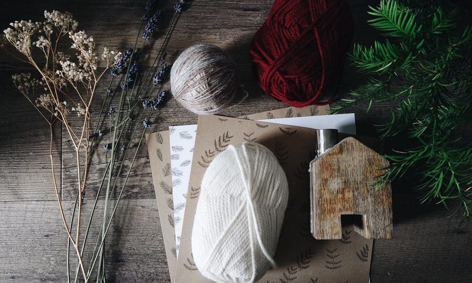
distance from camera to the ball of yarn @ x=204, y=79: 0.44 m
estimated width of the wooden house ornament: 0.09 m
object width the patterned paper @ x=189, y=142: 0.23 m
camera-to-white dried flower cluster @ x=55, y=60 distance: 0.49 m
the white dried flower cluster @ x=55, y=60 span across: 0.13 m
